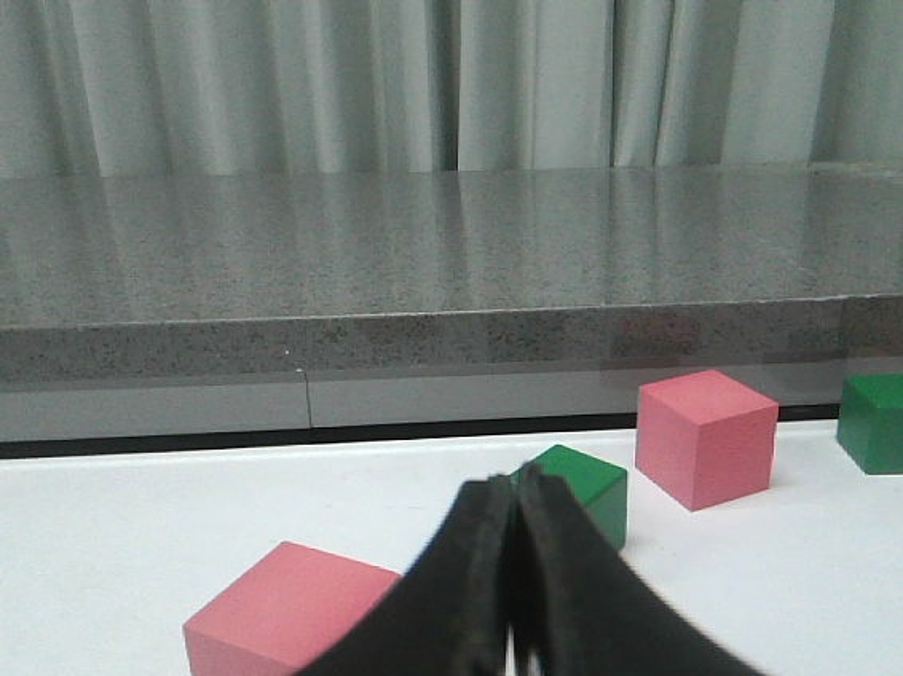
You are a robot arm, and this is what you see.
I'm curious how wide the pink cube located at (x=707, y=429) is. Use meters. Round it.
0.08 meters
